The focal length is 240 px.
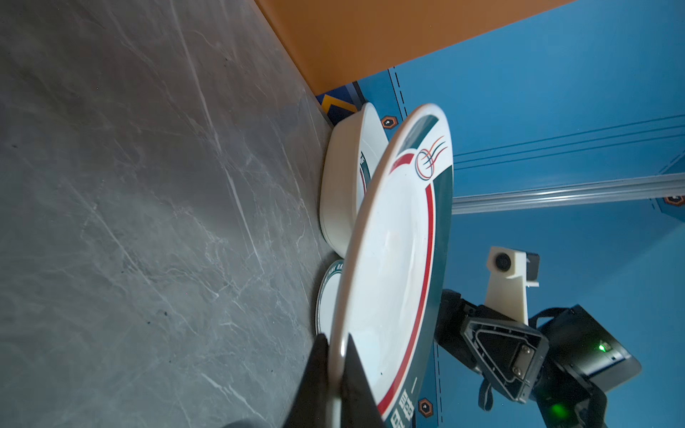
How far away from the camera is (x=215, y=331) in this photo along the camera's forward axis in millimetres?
247

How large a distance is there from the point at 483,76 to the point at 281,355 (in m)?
0.573

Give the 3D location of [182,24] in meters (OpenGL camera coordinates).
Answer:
(-0.153, 0.176, -0.243)

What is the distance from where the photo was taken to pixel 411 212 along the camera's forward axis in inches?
6.48

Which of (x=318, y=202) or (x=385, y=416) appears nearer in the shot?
(x=385, y=416)

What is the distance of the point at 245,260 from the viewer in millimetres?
289

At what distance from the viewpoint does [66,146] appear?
161mm

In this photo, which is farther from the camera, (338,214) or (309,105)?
(309,105)

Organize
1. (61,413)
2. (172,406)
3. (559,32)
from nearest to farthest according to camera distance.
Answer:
(61,413), (172,406), (559,32)

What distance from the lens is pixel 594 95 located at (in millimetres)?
475

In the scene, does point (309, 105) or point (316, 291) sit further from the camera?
point (309, 105)

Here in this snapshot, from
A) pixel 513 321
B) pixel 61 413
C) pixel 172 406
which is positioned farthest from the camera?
pixel 513 321

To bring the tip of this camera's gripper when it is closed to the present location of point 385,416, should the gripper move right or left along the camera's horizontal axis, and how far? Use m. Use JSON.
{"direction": "right", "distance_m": 0.034}

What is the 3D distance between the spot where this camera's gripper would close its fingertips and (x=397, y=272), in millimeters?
83

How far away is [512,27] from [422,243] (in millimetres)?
422

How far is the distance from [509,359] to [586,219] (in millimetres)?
780

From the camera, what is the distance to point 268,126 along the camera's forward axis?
34.7cm

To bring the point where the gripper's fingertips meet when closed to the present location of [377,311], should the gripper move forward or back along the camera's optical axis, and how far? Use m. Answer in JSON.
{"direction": "forward", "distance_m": 0.052}

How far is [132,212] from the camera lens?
19.1 cm

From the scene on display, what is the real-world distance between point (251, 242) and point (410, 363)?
213 millimetres

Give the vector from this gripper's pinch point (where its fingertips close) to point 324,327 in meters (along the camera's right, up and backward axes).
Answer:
(-0.016, -0.148, -0.340)

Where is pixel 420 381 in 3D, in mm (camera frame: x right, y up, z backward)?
(71, -132, -196)

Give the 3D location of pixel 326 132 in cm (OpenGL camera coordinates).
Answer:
(-1.6, 15.5, -51.5)

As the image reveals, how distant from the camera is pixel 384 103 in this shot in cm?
53.3

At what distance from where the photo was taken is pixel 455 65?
446mm

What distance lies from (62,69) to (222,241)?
0.558ft

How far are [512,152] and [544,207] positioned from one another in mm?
293
